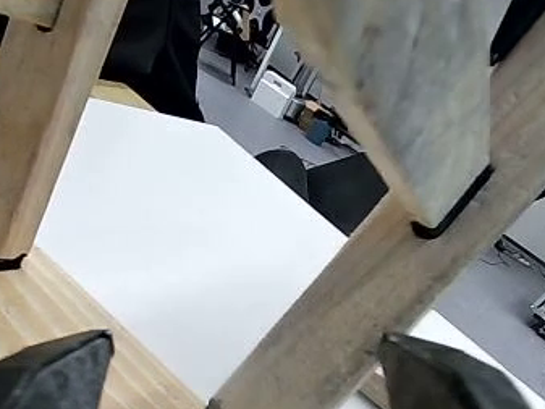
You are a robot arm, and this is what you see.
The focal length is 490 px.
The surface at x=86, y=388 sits 8.1 cm from the camera.
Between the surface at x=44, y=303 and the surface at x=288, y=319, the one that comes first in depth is the surface at x=288, y=319.
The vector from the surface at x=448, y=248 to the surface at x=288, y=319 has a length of 5.9 cm.
